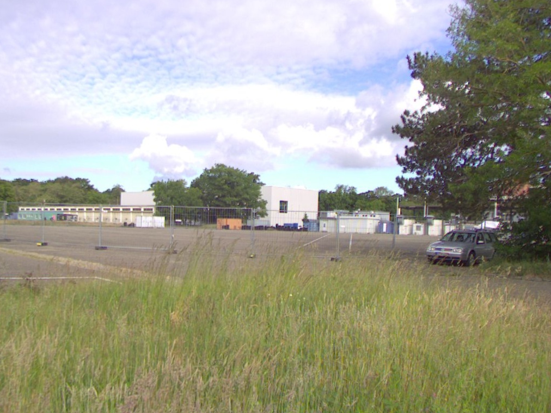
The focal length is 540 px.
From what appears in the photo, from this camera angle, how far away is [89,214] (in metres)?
24.0

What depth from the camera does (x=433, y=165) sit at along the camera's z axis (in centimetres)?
2963

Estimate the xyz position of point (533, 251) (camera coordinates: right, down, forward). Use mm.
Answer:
(9109, 1599, 20589)

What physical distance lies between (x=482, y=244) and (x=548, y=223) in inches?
130

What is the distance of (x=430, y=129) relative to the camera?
2789cm

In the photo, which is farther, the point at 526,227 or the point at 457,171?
the point at 457,171

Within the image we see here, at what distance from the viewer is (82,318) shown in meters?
5.34

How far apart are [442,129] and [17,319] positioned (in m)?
25.1

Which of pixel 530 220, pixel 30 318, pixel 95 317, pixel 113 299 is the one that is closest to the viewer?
pixel 30 318

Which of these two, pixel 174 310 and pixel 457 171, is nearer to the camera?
pixel 174 310

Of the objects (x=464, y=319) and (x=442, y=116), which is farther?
(x=442, y=116)

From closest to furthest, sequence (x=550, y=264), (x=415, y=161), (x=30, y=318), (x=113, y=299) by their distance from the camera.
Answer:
1. (x=30, y=318)
2. (x=113, y=299)
3. (x=550, y=264)
4. (x=415, y=161)

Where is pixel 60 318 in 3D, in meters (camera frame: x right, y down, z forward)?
(-2.15, 1.07, 5.13)

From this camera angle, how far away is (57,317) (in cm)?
524

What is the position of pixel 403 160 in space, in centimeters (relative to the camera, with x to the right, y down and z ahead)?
(674, -231, 3022)

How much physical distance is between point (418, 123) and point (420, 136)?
3.36 ft

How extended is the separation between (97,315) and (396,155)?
86.2 feet

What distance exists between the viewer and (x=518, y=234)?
849 inches

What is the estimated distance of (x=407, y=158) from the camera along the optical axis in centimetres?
3036

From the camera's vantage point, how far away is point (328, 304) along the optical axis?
5187mm

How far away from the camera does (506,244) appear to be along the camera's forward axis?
21.6 m

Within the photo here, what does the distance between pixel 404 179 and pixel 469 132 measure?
3.54 m

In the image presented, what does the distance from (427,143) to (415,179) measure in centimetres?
176
